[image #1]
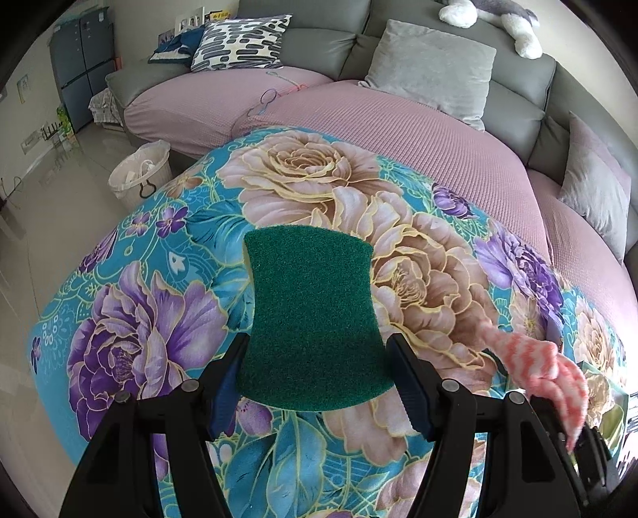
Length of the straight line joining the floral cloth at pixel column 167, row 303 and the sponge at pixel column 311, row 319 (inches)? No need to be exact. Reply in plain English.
Straight-line distance, the floral cloth at pixel column 167, row 303 to the sponge at pixel column 311, row 319: 7in.
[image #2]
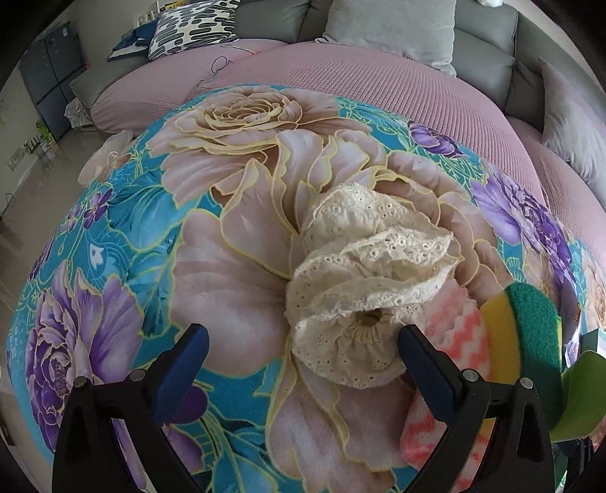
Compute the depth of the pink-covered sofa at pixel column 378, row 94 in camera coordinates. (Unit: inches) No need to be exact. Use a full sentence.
The pink-covered sofa at pixel column 378, row 94 appears at a camera distance of 11in.
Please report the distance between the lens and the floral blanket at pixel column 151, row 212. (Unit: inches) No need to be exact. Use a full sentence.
The distance from the camera to the floral blanket at pixel column 151, row 212 is 6in.
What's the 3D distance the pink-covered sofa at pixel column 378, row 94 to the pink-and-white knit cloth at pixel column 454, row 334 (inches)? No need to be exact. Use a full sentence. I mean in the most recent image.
A straight line from the pink-covered sofa at pixel column 378, row 94 to the pink-and-white knit cloth at pixel column 454, row 334 would be 13in long.
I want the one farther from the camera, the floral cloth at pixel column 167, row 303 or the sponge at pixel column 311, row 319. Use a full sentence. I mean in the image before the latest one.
Depth comparison of the floral cloth at pixel column 167, row 303 and the sponge at pixel column 311, row 319: the farther is the floral cloth.
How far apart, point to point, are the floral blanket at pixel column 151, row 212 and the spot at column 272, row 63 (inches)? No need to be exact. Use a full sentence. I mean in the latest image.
The distance from the floral blanket at pixel column 151, row 212 to the spot at column 272, row 63 is 16in.
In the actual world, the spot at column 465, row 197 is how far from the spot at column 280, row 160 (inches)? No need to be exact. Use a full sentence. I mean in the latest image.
The actual distance between the spot at column 465, row 197 and the spot at column 280, row 160 is close to 7in.
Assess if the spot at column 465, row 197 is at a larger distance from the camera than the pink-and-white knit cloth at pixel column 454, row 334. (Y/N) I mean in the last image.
Y.
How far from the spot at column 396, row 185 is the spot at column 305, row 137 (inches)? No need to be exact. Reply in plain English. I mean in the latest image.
Straight-line distance, the spot at column 305, row 137 to the spot at column 396, row 185: 4in.
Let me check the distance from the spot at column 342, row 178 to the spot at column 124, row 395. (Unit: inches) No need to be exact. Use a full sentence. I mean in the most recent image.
The spot at column 124, row 395 lies at a distance from the spot at column 342, row 178 of about 7in.
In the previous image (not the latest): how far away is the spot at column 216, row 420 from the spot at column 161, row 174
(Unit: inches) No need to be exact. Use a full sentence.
Going straight from the spot at column 161, row 174 to the spot at column 216, row 420 covers 32in.
